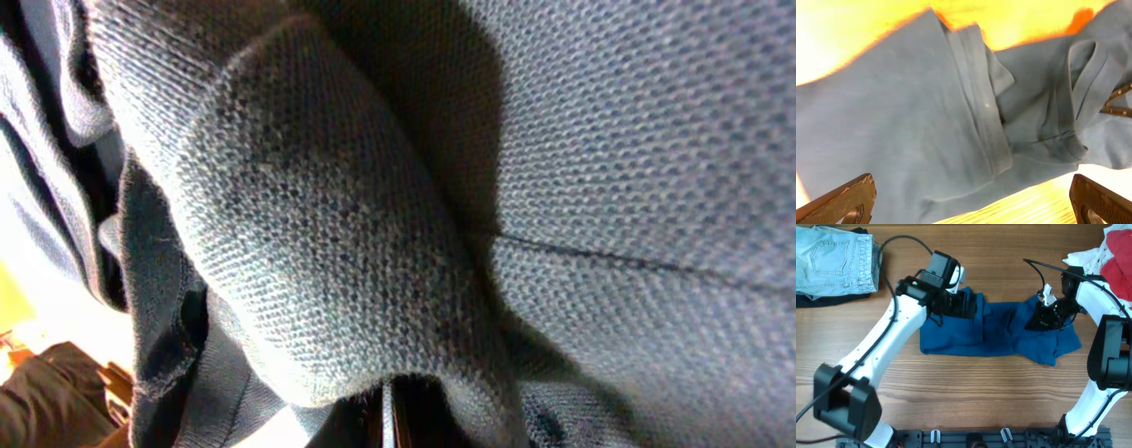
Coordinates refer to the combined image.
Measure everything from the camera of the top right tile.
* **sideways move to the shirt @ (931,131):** Left by 2.0 inches
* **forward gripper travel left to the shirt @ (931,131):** 5.2 inches
